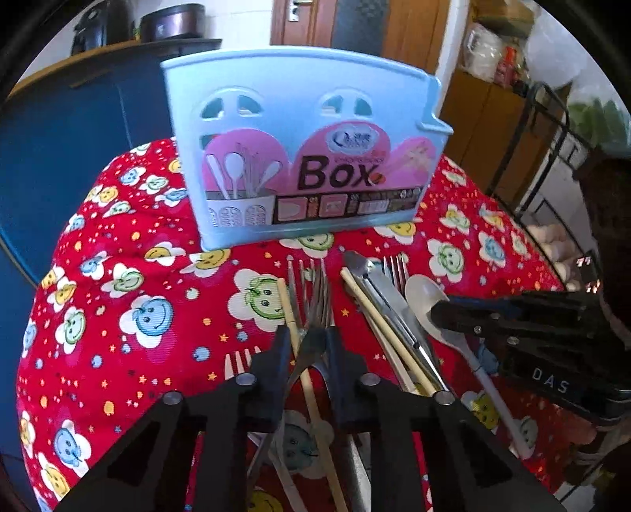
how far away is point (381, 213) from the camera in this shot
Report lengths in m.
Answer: 0.184
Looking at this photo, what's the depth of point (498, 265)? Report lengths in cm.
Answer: 18.5
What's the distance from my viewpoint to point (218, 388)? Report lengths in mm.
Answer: 72
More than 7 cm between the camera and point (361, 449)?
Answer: yes
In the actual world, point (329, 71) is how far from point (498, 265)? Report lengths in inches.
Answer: 8.6
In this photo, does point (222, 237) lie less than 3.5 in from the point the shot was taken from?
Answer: no
